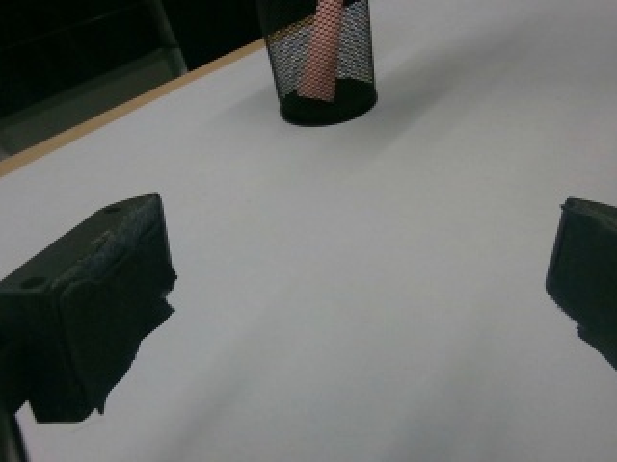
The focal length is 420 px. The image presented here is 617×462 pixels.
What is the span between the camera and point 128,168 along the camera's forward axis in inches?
13.21

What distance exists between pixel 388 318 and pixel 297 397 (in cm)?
5.0

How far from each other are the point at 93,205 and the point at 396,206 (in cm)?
21.1

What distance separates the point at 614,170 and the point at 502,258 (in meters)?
0.10

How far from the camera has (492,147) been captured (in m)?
0.26

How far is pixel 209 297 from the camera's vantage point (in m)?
0.21

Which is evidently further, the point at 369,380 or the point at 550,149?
the point at 550,149

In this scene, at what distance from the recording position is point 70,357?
6.5 cm

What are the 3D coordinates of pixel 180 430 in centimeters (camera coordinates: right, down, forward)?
(-4.7, 7.3, 15.5)

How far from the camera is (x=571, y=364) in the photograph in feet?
0.47

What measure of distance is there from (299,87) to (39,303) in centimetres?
28.3

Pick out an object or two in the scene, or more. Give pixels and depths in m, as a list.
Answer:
- cup [324,62]: 0.300 m

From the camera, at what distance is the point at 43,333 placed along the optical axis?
0.06 meters

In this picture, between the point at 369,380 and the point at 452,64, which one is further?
the point at 452,64

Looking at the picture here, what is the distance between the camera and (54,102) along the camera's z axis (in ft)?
5.15

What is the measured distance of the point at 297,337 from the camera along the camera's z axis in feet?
0.58

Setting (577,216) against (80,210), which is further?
(80,210)

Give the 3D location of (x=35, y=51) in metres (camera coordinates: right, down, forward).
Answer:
(-0.957, -0.634, 1.499)
